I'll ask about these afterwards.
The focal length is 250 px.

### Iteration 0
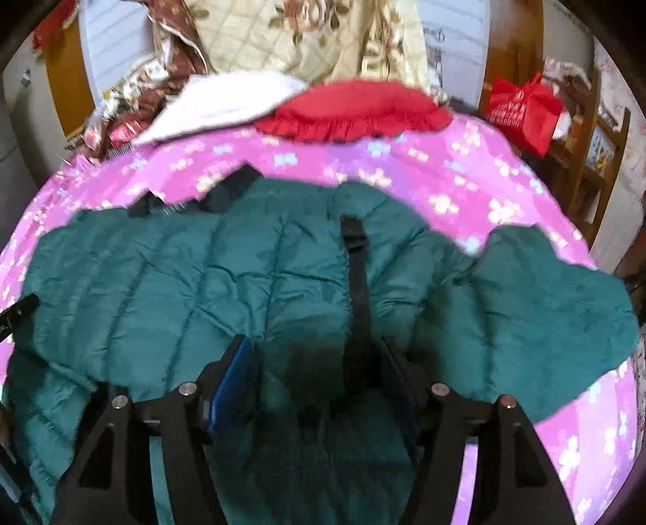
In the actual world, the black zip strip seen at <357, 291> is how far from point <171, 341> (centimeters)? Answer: 10.7
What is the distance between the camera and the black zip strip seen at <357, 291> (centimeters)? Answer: 13.1
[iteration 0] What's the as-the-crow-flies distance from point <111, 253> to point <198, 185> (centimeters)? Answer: 18.1
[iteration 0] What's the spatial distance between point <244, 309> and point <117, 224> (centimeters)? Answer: 21.9

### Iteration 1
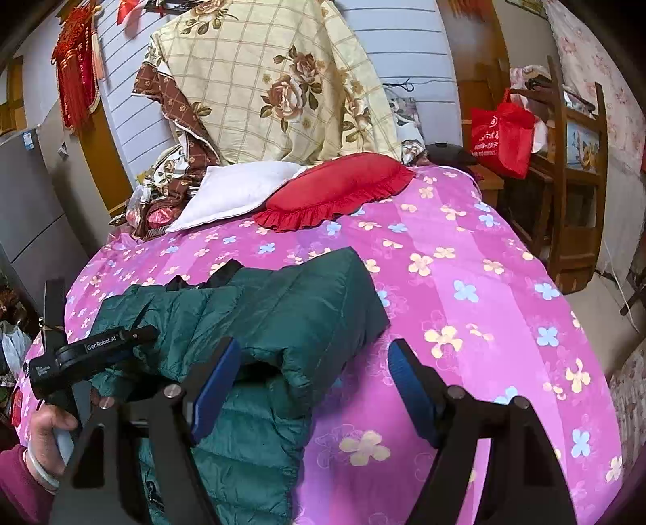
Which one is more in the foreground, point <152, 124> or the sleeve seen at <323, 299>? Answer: sleeve seen at <323, 299>
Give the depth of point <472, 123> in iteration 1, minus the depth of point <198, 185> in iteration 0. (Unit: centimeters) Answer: 47.0
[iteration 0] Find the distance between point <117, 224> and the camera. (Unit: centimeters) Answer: 21.8
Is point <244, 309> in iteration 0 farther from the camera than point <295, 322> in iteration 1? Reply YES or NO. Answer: NO
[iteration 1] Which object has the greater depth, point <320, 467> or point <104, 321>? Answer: point <104, 321>
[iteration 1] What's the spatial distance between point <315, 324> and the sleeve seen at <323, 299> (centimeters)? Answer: 2.6
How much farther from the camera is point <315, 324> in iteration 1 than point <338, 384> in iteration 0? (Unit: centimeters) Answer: 7.7
